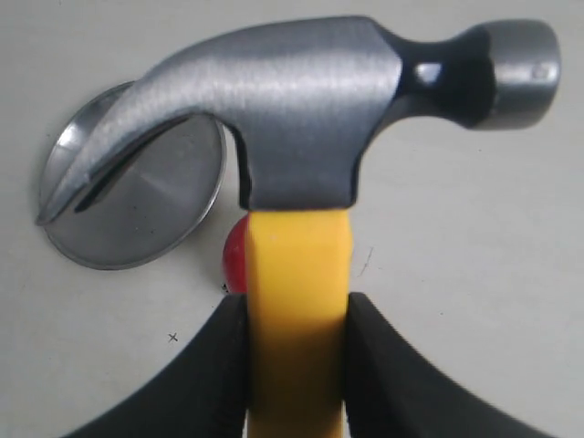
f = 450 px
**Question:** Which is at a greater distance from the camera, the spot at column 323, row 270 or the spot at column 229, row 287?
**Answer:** spot at column 229, row 287

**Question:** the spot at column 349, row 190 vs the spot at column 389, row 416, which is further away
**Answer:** spot at column 349, row 190

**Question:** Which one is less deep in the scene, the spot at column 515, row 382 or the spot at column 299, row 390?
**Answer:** spot at column 299, row 390

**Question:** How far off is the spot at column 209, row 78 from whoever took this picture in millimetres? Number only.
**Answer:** 89

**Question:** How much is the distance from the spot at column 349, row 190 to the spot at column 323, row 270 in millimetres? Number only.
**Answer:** 19

